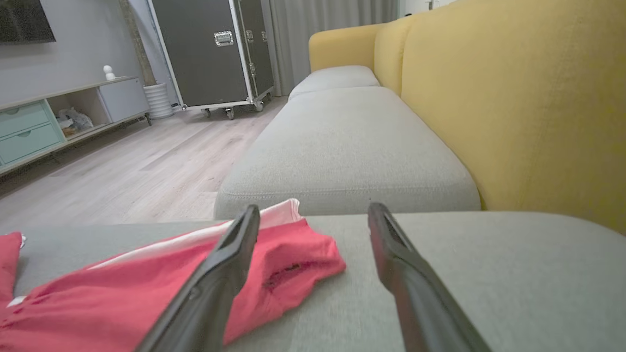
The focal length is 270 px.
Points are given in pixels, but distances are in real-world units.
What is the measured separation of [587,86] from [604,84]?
0.019 meters

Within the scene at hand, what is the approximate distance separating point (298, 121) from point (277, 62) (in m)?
2.763

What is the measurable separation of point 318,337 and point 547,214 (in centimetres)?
36.6

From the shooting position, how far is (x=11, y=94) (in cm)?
181.9

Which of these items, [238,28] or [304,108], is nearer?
[304,108]

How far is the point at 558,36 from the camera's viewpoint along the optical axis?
377mm

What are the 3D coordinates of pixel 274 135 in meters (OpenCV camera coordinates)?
(-0.115, -0.117, 0.797)

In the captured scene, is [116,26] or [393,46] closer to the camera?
[393,46]

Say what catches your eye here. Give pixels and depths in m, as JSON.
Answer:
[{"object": "folded garment", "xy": [125, 295], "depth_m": 0.239}]

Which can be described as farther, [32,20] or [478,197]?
[32,20]

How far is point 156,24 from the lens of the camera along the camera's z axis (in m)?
2.286

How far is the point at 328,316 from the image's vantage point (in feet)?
0.763

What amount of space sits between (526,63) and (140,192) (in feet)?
5.203

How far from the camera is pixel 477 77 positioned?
1.891 feet

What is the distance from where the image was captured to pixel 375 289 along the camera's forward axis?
0.844 ft

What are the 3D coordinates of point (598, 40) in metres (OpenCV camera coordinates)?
(0.376, -0.180, 0.347)

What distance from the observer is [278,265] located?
26.4 centimetres

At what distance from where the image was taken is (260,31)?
113.84 inches
